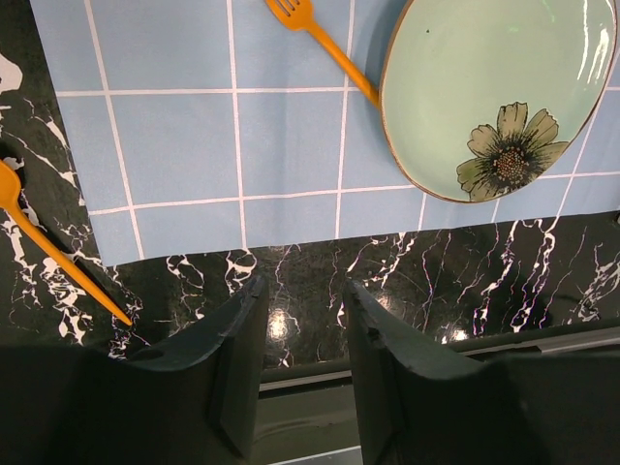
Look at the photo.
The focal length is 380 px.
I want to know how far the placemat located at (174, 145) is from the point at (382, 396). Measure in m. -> 0.246 meters
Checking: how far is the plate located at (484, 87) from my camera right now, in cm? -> 30.2 centimeters
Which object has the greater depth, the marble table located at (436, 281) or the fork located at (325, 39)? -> The marble table
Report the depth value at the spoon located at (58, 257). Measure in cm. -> 28.2 centimeters
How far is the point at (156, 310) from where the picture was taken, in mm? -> 335 millimeters
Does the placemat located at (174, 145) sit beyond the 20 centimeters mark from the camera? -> Yep
